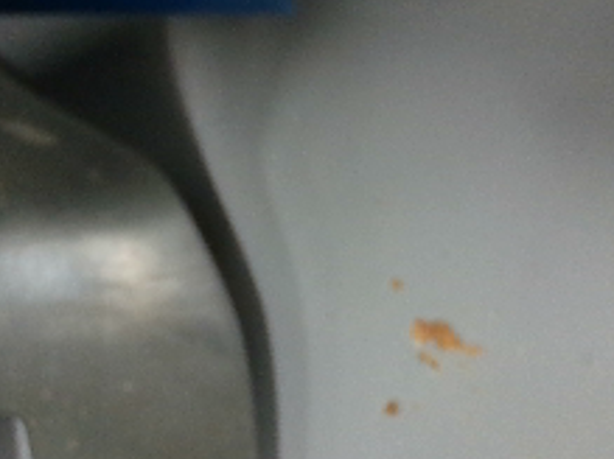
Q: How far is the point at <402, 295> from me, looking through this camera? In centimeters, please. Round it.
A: 7
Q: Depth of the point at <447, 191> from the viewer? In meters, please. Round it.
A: 0.07
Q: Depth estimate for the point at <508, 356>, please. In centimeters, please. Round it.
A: 7
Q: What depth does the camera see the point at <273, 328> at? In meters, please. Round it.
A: 0.07
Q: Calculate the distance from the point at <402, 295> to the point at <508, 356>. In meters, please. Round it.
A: 0.01
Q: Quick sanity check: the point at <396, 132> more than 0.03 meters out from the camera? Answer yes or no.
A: yes
